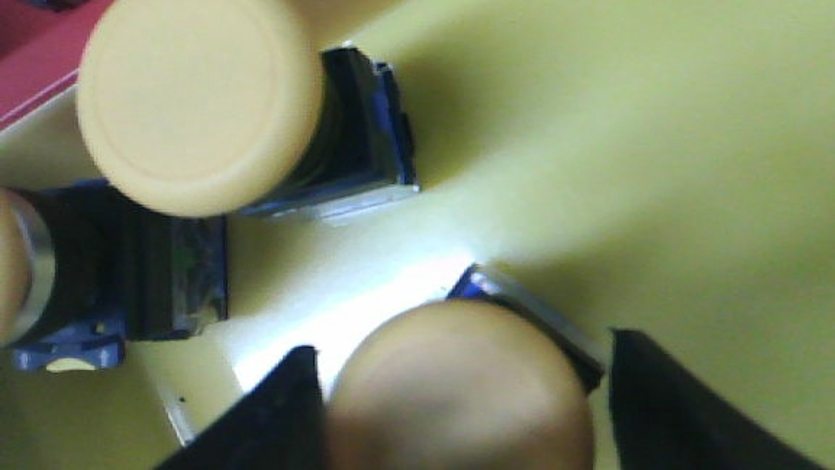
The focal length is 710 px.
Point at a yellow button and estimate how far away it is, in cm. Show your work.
Location: (200, 77)
Opposite edges: (109, 179), (288, 1)
Size in the image = sqrt((288 - 109)**2 + (179 - 1)**2) = 252 px
Actual size ~ 3.8 cm
Distance from the camera = focal length * actual size / size in the image = 710 * 3.8 / 252 = 10.7 cm
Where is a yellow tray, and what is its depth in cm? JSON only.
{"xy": [661, 68], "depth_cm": 17.3}
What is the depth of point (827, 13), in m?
0.168
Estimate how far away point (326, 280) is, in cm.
18.2
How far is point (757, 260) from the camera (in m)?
0.166
